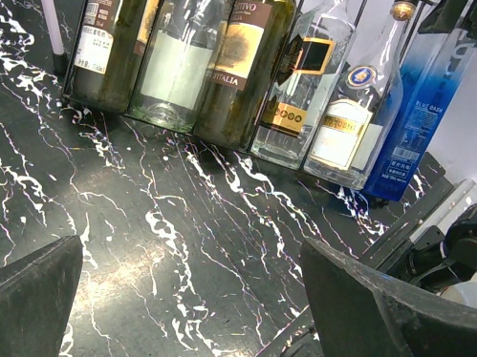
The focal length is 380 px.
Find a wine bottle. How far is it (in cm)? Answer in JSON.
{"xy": [263, 13], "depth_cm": 43.2}
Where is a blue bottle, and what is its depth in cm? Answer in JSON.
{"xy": [437, 59], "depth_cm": 49.6}
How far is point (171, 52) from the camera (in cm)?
46.2
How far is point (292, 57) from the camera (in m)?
0.469
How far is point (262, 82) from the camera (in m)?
0.462
